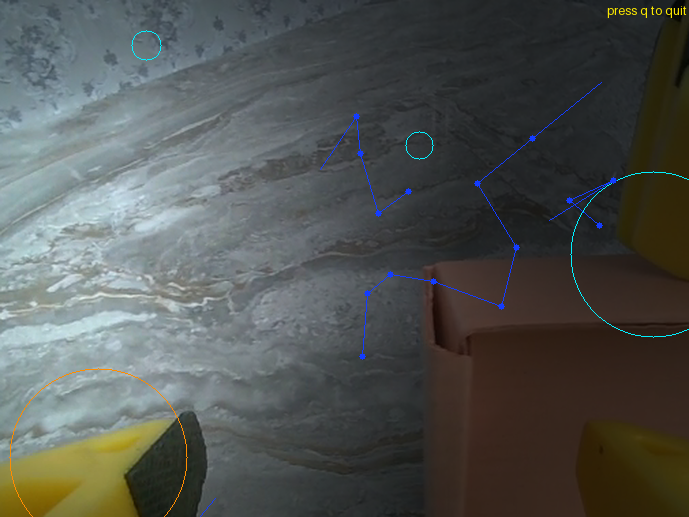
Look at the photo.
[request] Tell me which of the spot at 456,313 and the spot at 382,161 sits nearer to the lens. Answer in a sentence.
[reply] The spot at 456,313 is nearer.
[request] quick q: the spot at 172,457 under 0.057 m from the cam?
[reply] no
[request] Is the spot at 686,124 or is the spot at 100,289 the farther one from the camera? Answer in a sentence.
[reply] That would be the spot at 100,289.
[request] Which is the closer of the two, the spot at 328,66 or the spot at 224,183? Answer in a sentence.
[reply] It looks like the spot at 224,183 is nearer.
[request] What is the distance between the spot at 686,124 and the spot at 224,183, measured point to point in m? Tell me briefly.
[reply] roughly 0.286 m
